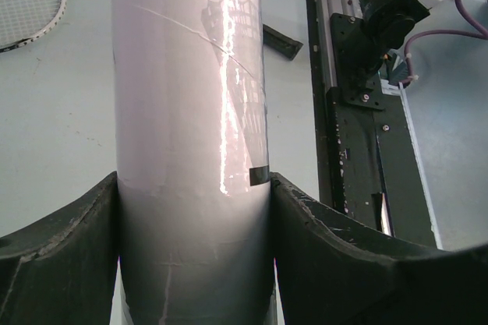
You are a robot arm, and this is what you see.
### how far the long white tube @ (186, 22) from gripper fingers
Around 6.9cm

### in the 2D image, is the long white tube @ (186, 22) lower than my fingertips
No

